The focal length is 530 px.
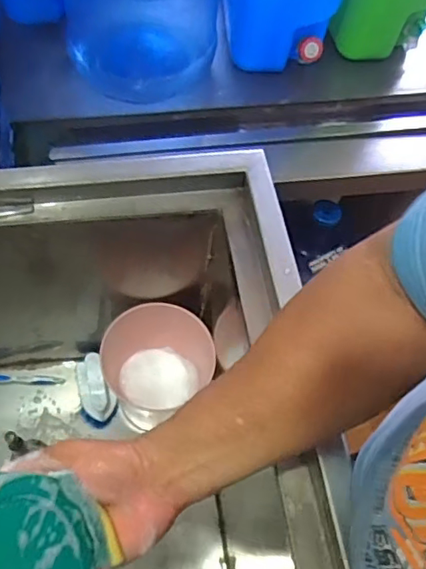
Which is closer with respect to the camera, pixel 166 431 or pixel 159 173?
pixel 166 431

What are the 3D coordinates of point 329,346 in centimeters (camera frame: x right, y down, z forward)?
(7.3, 4.0, 35.0)

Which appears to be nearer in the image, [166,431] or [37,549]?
[37,549]

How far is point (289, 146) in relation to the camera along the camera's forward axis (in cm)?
92.7

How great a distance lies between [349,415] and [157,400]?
0.477 m

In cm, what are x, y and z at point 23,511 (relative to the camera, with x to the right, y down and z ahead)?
(-11.9, 14.3, 32.5)

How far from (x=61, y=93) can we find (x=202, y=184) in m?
0.568

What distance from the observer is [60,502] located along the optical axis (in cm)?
35.2

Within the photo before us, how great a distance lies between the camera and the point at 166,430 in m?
0.376

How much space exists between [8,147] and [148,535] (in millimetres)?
609

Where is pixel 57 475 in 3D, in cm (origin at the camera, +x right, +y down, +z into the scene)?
(-10.7, 13.1, 35.7)

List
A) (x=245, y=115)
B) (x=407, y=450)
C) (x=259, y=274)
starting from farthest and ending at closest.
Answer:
1. (x=245, y=115)
2. (x=259, y=274)
3. (x=407, y=450)

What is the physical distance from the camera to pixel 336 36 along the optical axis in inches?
39.49

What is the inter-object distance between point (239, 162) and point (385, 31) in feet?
1.993

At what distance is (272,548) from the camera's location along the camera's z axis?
76.1cm

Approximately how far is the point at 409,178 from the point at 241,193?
48.4 cm

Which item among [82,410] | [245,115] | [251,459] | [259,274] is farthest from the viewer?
[245,115]

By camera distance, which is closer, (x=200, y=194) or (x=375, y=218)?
(x=200, y=194)

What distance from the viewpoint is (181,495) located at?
0.371 metres

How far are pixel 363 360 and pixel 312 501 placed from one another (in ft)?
0.492

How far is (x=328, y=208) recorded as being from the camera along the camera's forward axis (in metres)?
1.021

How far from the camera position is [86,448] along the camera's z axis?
37.1 cm

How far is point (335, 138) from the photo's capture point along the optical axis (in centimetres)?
93.6
